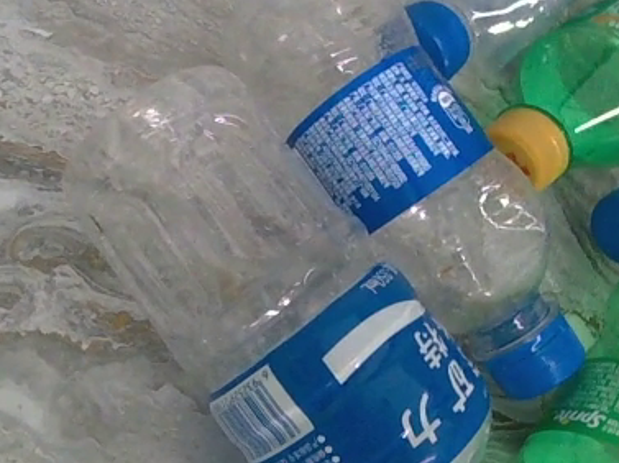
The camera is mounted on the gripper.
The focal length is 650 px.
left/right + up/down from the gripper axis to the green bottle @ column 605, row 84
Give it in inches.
4.4 in right; 0.1 in up

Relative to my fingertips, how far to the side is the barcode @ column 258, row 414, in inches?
0.4 in left

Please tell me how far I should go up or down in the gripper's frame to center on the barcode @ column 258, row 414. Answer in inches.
1.7 in down

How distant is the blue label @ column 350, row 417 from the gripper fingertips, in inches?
2.2 in

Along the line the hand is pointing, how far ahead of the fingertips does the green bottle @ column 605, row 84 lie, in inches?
6.3 in

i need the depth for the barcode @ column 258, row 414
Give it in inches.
6.0 in

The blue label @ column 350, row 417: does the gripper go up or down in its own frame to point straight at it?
down

